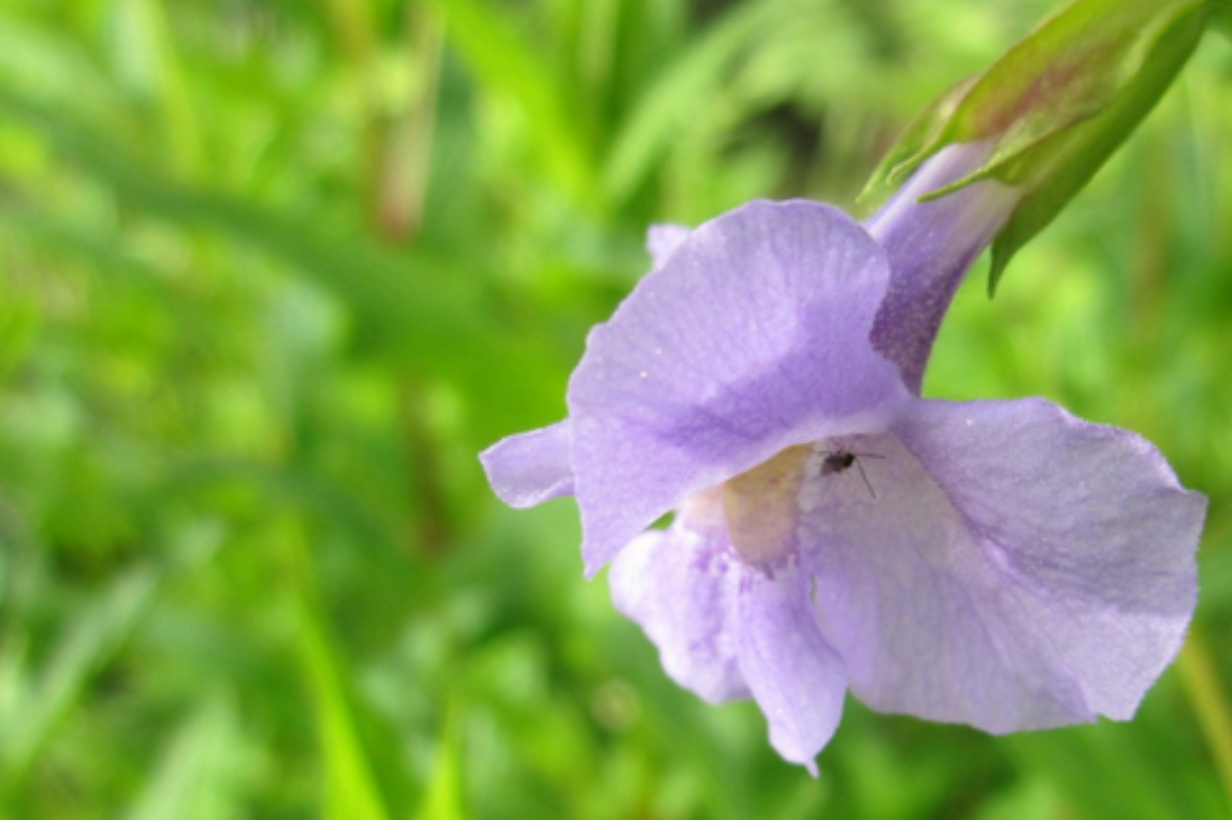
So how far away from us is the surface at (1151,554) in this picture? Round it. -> Roughly 7 cm.
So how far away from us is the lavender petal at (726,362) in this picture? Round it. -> Roughly 7 cm.
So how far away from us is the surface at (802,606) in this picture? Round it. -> Roughly 8 cm.
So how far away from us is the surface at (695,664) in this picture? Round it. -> Roughly 8 cm.
